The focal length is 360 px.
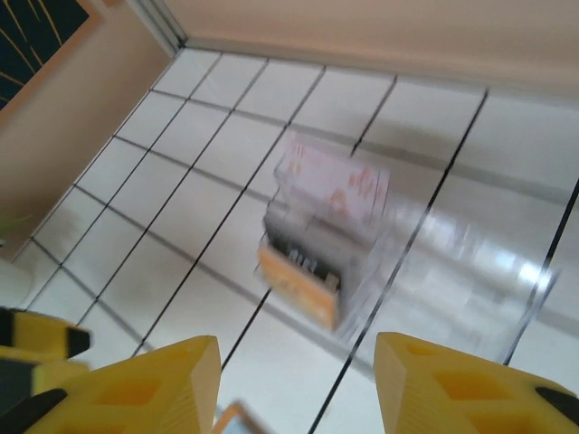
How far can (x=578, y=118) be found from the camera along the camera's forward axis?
31.5cm

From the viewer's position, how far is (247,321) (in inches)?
13.59

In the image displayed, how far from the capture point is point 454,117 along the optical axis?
1.187 feet

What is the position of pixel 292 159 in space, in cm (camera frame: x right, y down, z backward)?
(0.3, -4.9, -28.4)

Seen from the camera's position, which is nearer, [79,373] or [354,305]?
[79,373]

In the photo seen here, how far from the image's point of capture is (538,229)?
0.286 metres

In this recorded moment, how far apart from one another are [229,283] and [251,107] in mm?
247

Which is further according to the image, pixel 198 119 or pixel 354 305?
pixel 198 119

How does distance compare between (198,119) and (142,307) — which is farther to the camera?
(198,119)

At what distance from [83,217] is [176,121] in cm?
19.4

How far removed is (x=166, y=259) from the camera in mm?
419

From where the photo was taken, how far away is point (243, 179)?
430mm

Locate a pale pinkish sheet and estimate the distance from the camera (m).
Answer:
(335, 182), 0.263 m

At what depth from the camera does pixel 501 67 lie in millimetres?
361

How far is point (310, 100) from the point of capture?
44.9 cm

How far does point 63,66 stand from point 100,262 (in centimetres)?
33.5

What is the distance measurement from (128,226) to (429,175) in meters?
0.372

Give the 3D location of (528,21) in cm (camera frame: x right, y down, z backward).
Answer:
(21.6, -18.0, -31.9)
